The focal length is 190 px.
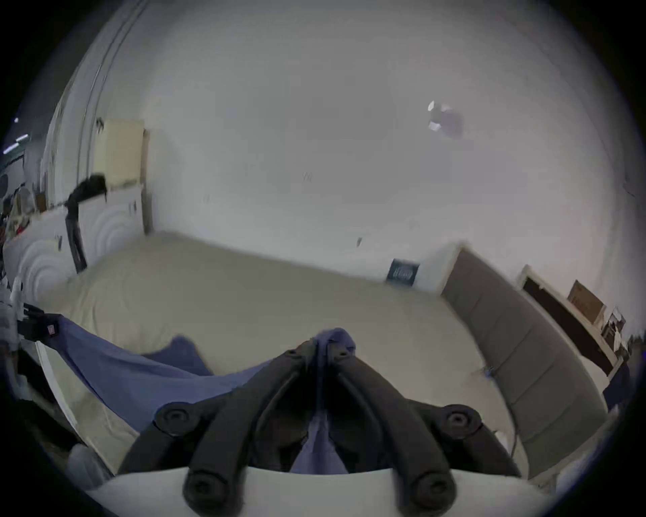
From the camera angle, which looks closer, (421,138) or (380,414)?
(380,414)

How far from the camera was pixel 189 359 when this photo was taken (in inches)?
15.50

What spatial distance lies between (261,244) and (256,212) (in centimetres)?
19.5

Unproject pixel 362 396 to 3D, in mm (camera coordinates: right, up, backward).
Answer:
(15, -51, -58)

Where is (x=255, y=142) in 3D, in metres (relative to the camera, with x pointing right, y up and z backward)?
(-0.369, 0.635, -0.875)

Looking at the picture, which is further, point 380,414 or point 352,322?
point 352,322

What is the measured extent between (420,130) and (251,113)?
91.5 centimetres

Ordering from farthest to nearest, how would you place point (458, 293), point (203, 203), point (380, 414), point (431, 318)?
point (203, 203), point (458, 293), point (431, 318), point (380, 414)

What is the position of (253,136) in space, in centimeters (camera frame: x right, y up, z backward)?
(-38.2, 67.1, -86.2)

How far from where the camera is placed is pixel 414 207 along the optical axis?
93.8 centimetres

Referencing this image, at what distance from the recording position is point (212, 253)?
0.982 metres

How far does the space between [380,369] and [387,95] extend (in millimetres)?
1204

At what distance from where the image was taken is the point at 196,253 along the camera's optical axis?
3.086ft

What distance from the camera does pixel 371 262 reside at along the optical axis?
1.082 m

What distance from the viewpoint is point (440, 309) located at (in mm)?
826

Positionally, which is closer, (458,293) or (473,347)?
(473,347)

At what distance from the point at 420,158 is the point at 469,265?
0.612m

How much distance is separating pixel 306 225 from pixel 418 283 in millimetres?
768

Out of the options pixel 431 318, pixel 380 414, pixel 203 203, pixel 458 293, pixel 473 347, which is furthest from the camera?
pixel 203 203

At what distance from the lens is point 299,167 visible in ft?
3.009

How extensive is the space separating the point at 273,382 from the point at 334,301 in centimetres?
74.6

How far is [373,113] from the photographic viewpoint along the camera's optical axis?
2.516 ft

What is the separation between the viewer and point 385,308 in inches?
31.74
